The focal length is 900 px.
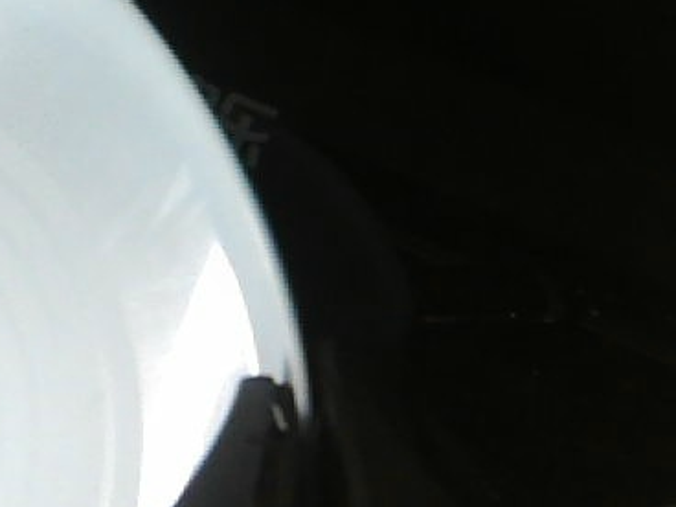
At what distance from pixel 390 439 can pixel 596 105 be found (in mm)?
121

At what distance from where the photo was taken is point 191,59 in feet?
0.676

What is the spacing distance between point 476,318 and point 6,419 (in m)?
0.100

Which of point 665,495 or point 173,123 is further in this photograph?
point 665,495

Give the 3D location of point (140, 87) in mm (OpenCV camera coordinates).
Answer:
(-29, -24, 128)

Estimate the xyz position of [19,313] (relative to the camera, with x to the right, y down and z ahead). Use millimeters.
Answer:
(-49, 9, 137)

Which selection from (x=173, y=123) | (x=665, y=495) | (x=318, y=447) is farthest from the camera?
(x=665, y=495)

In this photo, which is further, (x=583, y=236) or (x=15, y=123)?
(x=583, y=236)

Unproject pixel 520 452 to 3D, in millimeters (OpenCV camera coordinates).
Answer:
(38, 41, 195)

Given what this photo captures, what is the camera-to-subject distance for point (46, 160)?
0.440 ft

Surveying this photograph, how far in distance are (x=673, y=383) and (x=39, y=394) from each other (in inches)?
4.95

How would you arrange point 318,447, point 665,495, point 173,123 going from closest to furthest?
point 318,447
point 173,123
point 665,495

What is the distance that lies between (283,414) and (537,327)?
0.106m

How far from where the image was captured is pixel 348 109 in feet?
0.663

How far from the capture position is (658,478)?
191 mm

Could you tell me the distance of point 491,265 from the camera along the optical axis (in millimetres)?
197

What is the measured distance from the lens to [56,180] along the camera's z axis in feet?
0.440

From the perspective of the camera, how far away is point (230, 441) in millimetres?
95

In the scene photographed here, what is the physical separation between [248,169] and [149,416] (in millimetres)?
82

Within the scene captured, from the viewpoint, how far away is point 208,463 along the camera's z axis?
3.58 inches

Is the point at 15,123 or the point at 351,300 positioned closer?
the point at 15,123

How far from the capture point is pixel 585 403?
0.194 metres

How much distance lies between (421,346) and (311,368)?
0.080 meters
